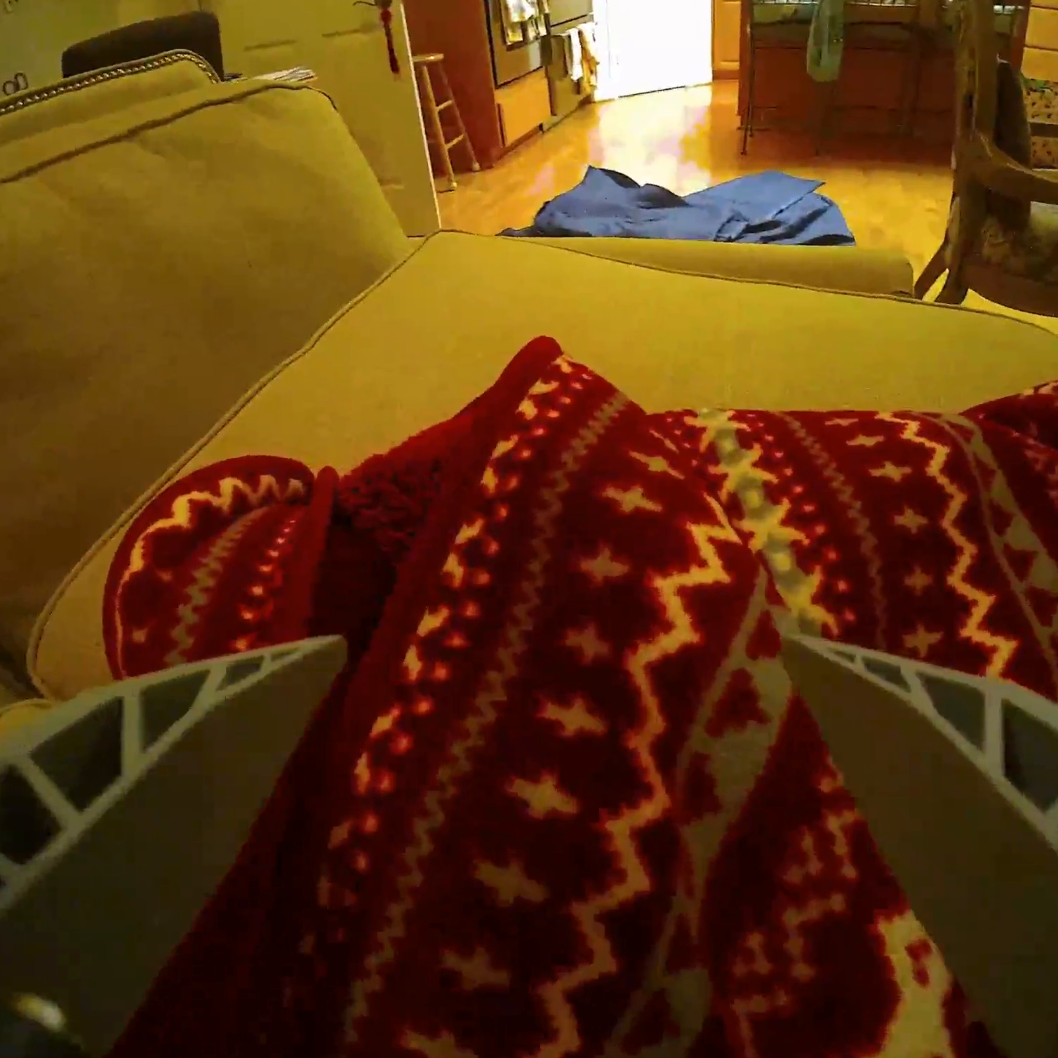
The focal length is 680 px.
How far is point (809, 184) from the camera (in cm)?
284.2
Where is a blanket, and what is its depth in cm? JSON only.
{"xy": [559, 887], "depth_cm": 12.3}
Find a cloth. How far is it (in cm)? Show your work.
Pixel: (771, 206)
Endpoints: (550, 200), (839, 209)
Size in the image = √((839 − 550)² + (209 − 200)²) = 289 px
Real size ≈ 115.7 cm
Distance = focal length × real size ÷ size in the image = 680 × 115.7 ÷ 289 = 272.2 cm
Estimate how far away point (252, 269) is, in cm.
56.1
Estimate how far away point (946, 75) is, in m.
3.00
